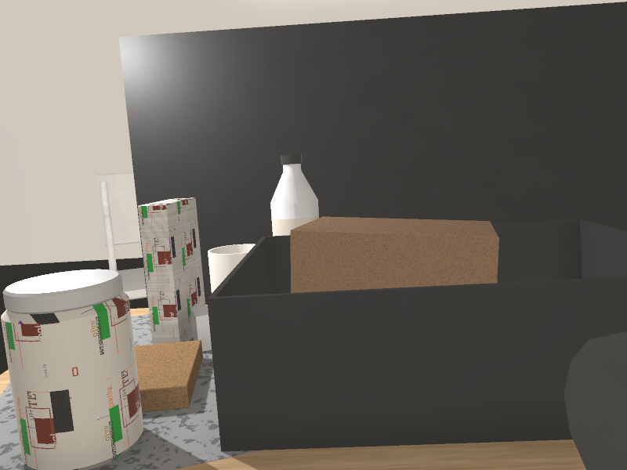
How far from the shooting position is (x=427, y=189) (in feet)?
3.50

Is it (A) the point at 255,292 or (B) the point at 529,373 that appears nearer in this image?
(B) the point at 529,373

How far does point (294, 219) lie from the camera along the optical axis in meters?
0.76

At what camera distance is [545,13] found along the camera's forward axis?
1012 millimetres

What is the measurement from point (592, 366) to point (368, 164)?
83.9 centimetres

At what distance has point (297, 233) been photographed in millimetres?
492

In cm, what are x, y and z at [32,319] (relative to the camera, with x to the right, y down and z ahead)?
(-19.4, 5.8, 37.3)

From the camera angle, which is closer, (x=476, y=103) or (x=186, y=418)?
(x=186, y=418)

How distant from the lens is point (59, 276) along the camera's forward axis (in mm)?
430

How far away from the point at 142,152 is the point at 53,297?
0.74 meters

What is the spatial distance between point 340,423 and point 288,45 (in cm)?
80.9

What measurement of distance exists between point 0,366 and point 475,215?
235.0 centimetres

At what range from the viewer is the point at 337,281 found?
0.49 metres

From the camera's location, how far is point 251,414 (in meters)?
0.41

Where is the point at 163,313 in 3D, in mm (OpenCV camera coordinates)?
(-178, 94, 640)

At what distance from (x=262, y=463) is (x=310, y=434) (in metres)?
0.04

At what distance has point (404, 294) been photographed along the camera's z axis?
387mm

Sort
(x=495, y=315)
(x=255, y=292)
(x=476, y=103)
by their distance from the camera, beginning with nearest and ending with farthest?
(x=495, y=315) → (x=255, y=292) → (x=476, y=103)

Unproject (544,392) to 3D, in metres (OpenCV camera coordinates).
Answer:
(0.168, 0.115, 0.393)

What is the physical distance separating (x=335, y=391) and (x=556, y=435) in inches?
6.54

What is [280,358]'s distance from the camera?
1.304ft

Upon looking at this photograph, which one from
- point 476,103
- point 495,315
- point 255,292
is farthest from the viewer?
point 476,103
